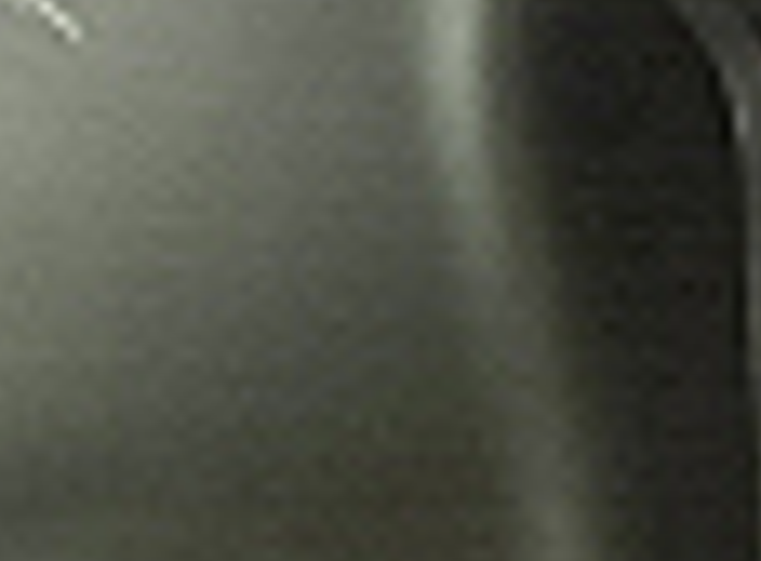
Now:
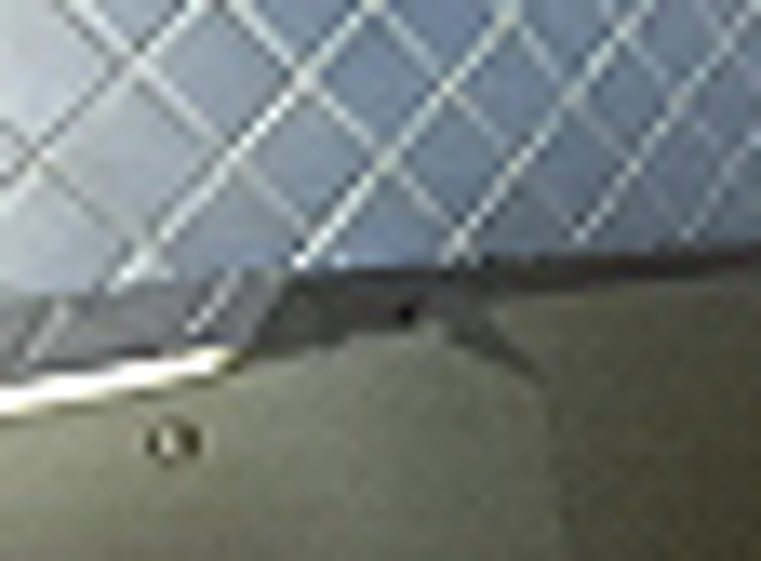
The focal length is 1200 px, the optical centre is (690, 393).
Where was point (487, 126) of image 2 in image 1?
out of view
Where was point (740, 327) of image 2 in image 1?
out of view
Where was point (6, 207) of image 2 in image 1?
out of view
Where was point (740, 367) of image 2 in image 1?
out of view
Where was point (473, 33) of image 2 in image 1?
out of view
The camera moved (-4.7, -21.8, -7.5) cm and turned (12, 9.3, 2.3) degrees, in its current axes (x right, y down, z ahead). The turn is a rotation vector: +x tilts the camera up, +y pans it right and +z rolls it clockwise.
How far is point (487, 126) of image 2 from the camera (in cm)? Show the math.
Match in image 1: out of view, so can't triangulate
Estimated depth ≈ 59.5 cm
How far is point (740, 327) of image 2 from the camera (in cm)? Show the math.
Match in image 1: out of view, so can't triangulate
Estimated depth ≈ 40.9 cm
